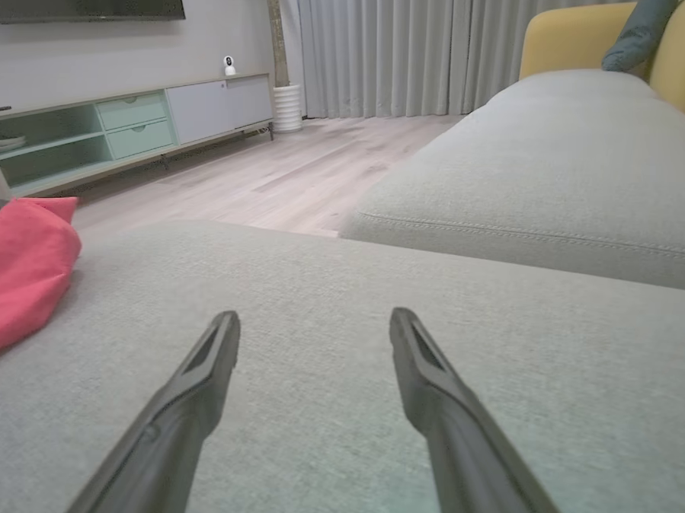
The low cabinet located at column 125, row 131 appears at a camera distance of 6.7ft.
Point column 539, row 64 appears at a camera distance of 7.6ft.
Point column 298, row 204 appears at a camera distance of 5.4ft.
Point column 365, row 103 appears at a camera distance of 12.5ft.
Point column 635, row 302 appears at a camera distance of 0.8ft.
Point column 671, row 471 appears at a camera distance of 0.4ft.
